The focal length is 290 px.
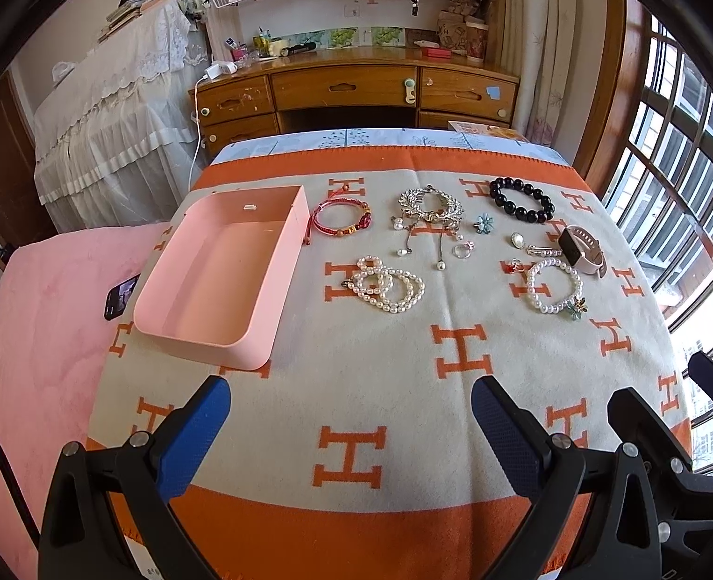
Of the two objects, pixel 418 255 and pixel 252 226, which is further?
pixel 252 226

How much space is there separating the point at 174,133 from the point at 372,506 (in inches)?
51.28

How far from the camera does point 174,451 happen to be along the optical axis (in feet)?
0.201

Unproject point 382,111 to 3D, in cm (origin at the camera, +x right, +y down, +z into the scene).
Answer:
(9.6, -62.0, 86.1)

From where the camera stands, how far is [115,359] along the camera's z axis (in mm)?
218

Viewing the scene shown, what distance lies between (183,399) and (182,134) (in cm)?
118.8

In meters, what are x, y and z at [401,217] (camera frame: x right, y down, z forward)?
(0.050, -0.080, 0.306)

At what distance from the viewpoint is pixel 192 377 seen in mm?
209

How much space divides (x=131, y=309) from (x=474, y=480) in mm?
370

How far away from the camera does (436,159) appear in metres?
0.382

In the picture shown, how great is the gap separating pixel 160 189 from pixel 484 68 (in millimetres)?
1406

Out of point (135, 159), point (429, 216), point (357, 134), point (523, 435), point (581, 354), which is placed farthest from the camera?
point (135, 159)

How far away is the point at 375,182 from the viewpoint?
34.9 centimetres

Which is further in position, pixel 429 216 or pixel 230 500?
pixel 429 216

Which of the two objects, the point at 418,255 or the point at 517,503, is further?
the point at 418,255

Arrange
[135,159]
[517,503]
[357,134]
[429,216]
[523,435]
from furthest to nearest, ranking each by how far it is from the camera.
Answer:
[135,159] > [357,134] > [429,216] > [517,503] > [523,435]

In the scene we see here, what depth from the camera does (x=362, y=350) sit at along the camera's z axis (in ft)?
0.719

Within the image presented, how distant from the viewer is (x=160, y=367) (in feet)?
0.701

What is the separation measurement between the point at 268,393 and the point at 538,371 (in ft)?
0.712

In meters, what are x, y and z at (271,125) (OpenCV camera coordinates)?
(-0.313, -0.616, 0.915)

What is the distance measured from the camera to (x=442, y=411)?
186 millimetres

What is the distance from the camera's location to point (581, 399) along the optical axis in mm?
174

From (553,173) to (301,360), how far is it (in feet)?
1.565
